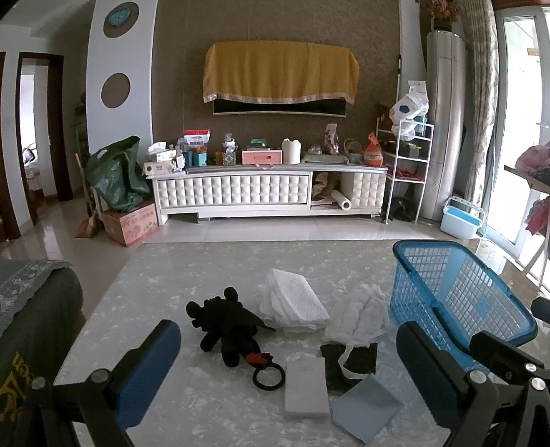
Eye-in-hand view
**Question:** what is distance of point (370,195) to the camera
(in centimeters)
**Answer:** approximately 185.0 centimetres

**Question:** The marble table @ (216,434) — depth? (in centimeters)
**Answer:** approximately 22.8 centimetres

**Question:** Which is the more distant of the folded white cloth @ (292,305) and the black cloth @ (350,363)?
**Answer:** the folded white cloth

